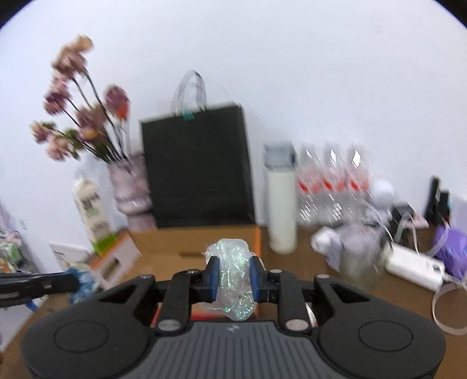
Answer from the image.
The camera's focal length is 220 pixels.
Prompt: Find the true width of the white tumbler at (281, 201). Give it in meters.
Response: 0.06 meters

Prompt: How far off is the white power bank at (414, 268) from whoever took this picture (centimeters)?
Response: 29 centimeters

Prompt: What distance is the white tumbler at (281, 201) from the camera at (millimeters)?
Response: 419 millimeters

